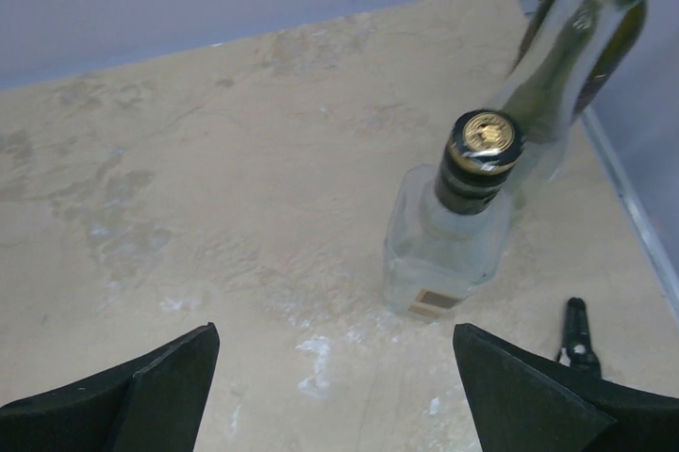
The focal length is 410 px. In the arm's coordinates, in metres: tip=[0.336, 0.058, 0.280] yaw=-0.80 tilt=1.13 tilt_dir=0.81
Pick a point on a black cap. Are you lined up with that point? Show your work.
Black cap: pixel (483, 150)
Going straight down, the gripper lands at: (363, 375)
Gap right in the image ≈ 0.058 m
Gap up in the image ≈ 0.065 m
Image right, in the arm's axes = (cos(yaw), sin(yaw)) = (cos(-0.80), sin(-0.80)) = (0.697, -0.717)
Image up, in the arm's axes = (-sin(yaw), cos(yaw)) = (0.717, 0.697)
Move = gap right · image right + gap up · image up = 0.058 · (0.697, -0.717) + 0.065 · (0.717, 0.697) = (0.087, 0.004) m
New position = tip + move = (0.336, 0.058) + (0.087, 0.004) = (0.423, 0.062) m
Distance to move = √(0.087² + 0.004²) = 0.087 m
Lined up (within 0.02 m)? 0.087 ≥ 0.02, so no
